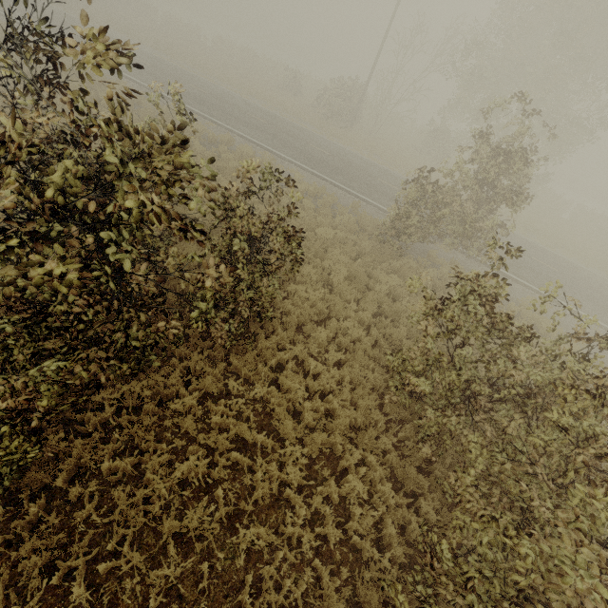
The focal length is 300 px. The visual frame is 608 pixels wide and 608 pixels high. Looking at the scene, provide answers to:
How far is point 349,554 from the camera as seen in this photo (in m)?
5.20

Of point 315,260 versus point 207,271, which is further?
point 315,260

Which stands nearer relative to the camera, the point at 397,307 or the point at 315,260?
the point at 397,307

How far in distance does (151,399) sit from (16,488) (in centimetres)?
212

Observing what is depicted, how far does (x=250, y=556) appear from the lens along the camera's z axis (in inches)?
189

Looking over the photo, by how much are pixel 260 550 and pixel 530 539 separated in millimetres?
3790

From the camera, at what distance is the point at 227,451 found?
577 cm

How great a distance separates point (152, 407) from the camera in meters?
5.68

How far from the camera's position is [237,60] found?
34750mm

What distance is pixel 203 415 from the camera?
20.0 ft

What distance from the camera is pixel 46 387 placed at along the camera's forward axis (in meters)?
3.51

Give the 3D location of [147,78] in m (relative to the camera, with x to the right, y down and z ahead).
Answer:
(-10.12, -14.61, 19.69)

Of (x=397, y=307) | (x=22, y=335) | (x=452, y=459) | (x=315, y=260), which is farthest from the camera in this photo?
(x=315, y=260)

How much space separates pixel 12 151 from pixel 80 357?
317 cm

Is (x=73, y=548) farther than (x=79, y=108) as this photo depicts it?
Yes

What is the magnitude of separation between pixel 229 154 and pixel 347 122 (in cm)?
1795

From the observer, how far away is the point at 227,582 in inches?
177

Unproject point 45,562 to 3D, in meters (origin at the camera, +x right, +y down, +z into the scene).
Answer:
(-3.47, 3.47, 4.08)

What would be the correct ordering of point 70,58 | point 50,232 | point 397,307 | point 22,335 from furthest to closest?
1. point 70,58
2. point 397,307
3. point 22,335
4. point 50,232

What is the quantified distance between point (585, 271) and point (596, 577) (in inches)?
890

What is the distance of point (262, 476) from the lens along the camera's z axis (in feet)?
17.9

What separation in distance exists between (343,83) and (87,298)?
31.2 metres
